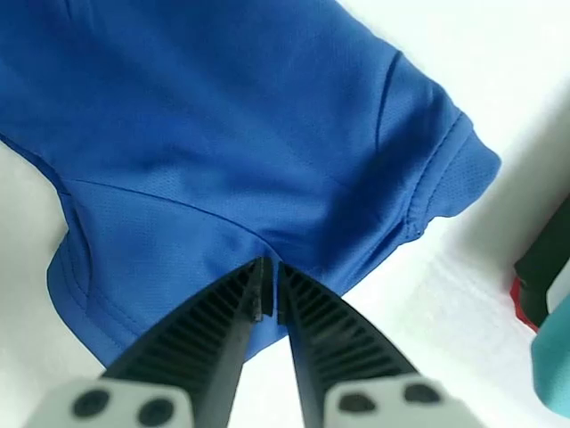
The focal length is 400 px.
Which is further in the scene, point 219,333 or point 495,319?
point 495,319

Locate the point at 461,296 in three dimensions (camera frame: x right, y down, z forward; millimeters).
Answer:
(89, 44, 214)

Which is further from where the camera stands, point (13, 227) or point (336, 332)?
point (13, 227)

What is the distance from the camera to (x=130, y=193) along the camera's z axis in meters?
0.180

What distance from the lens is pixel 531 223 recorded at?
0.206m

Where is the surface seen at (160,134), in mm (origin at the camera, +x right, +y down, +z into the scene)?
(-59, -35, 178)

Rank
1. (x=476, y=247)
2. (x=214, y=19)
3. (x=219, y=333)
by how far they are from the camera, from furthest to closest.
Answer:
1. (x=476, y=247)
2. (x=214, y=19)
3. (x=219, y=333)

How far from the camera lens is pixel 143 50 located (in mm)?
171

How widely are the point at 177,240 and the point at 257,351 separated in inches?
2.93

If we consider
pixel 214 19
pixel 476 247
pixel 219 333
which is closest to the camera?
pixel 219 333

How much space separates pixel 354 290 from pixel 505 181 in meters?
0.093

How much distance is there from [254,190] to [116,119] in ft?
0.221

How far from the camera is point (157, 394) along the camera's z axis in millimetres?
73

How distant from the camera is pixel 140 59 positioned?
173 mm

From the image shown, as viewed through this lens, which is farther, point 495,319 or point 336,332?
point 495,319

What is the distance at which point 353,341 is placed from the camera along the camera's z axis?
0.094 m

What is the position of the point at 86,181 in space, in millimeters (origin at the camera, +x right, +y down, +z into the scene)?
(-91, -14, 177)

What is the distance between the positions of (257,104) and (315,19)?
43 mm

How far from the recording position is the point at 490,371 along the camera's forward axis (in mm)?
226

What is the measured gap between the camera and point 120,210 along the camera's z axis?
0.181 m

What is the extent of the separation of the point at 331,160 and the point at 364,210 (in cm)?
2.8

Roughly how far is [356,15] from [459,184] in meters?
0.088

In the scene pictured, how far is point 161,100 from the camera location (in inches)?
6.95
